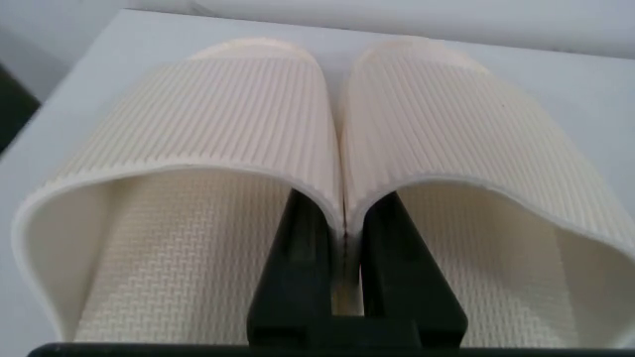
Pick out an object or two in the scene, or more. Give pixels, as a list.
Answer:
- ribbed cream slippers (238,109)

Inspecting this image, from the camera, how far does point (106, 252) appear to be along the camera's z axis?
0.151 meters

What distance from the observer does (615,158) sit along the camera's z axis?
0.236m

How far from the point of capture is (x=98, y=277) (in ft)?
0.495

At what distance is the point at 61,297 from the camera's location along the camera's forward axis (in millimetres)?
138

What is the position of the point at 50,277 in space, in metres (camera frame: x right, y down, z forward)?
(-0.110, 0.041, 0.134)

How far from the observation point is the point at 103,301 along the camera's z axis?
13.5cm

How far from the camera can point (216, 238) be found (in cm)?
15.7

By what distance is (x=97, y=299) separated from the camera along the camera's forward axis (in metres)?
0.140

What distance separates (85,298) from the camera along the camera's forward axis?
0.148 meters
